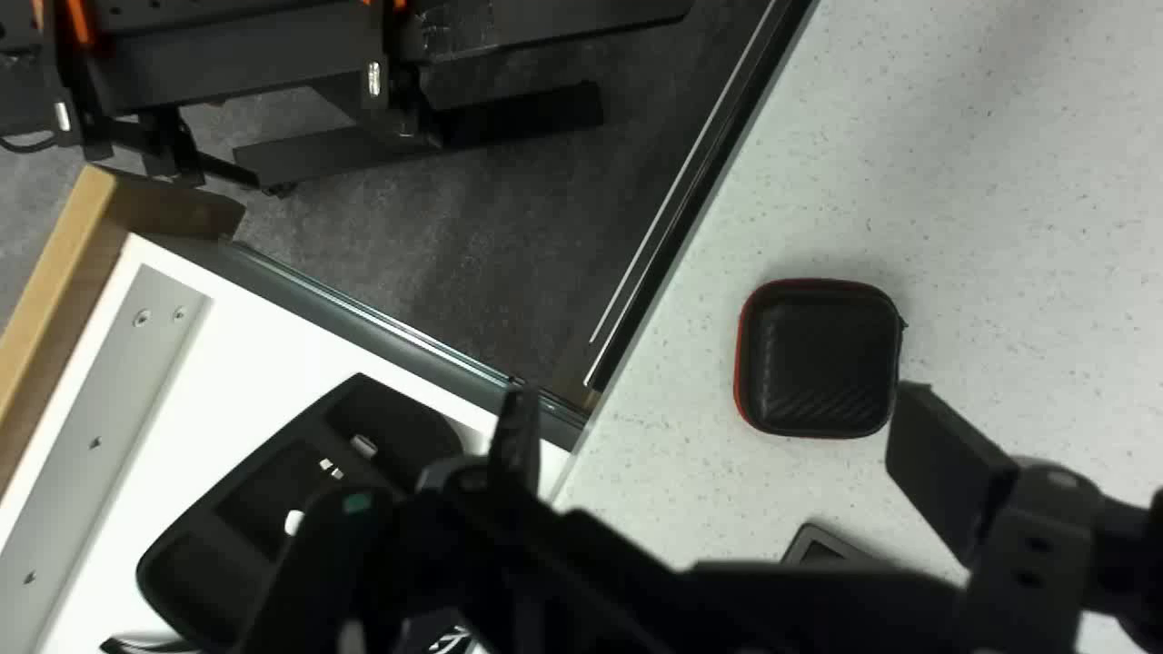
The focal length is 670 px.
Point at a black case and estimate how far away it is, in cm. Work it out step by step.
Location: (821, 325)
Edge pixels: (737, 351), (897, 365)
Size in the image = √((897 − 737)² + (365 − 351)²) = 161 px
True size ≈ 7.0 cm
Distance = focal length × true size ÷ size in the image = 670 × 7.0 ÷ 161 = 29.1 cm
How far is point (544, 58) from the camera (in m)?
1.198
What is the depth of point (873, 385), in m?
0.296
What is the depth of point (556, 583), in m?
0.087
